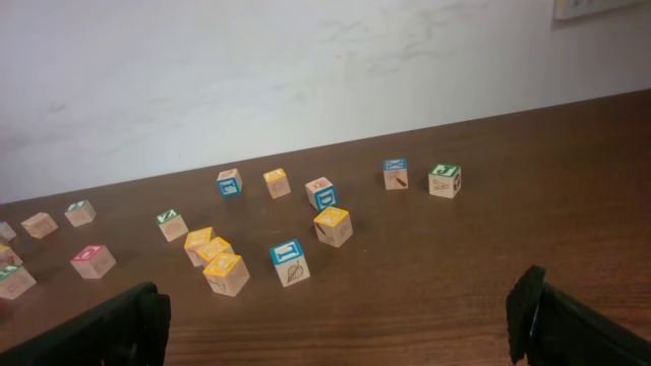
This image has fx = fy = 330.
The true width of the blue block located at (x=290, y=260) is 30mm.
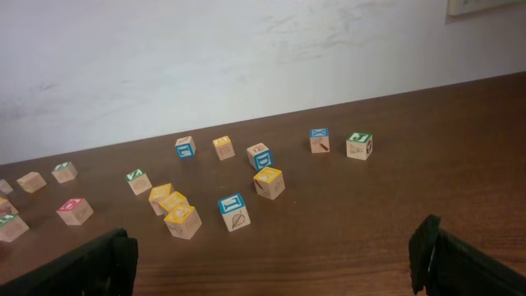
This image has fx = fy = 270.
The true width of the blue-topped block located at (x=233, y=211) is 30mm.
